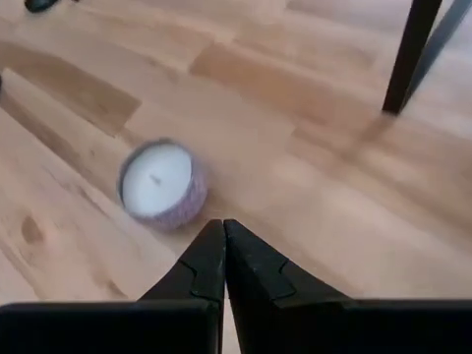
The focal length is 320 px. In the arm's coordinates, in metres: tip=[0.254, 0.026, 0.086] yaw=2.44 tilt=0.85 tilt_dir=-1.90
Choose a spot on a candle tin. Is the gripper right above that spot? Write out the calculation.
Candle tin: pixel (161, 184)
Where the gripper would land: (276, 269)
Gap right in the image: about -0.065 m
Gap up in the image: about 0.055 m
Image right, in the arm's axes = (cos(yaw), sin(yaw)) = (cos(2.44), sin(2.44)) = (-0.764, 0.645)
Image up, in the arm's axes = (-sin(yaw), cos(yaw)) = (-0.645, -0.764)
Move = gap right * image right + gap up * image up = -0.065 * (-0.764, 0.645) + 0.055 * (-0.645, -0.764) = (0.014, -0.084) m
New position = tip + move = (0.254, 0.026) + (0.014, -0.084) = (0.268, -0.058) m
Length of the move = sqrt(0.014^2 + (-0.084)^2) = 0.085 m
Lined up (within 0.02 m)? 0.085 >= 0.02, so no
